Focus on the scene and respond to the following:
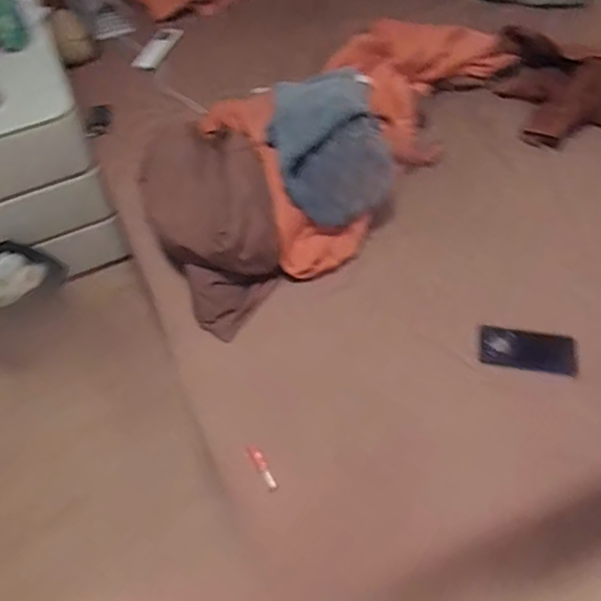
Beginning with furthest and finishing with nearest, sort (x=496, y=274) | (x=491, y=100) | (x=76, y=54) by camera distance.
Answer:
(x=76, y=54) > (x=491, y=100) > (x=496, y=274)

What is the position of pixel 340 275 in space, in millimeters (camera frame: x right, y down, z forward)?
(78, -48, 1056)

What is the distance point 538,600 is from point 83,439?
116.6cm

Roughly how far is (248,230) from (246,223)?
0.040 feet

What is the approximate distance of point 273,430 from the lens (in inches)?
38.26

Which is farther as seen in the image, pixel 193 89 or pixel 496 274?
pixel 193 89

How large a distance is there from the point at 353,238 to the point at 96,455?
0.956 m

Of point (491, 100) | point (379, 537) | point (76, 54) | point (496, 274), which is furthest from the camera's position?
point (76, 54)

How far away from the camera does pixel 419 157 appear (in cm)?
115.6

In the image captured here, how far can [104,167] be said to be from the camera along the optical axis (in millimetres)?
1395

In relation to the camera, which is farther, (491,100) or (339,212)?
(491,100)

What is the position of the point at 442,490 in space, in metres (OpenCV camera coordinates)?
(0.247, 0.332, 0.944)

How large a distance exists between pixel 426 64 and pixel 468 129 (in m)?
0.211

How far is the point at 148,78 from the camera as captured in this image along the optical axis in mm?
1398

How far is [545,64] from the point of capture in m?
1.315

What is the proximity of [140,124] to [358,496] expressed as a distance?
1014 mm

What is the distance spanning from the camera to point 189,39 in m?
1.454

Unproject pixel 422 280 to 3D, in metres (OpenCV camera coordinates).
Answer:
(0.235, -0.038, 1.043)

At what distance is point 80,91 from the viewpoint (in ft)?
4.532

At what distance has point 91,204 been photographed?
1.442 metres

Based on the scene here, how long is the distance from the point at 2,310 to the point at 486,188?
1266mm

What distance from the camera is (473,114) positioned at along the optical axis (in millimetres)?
1250

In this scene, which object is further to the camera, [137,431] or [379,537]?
[137,431]
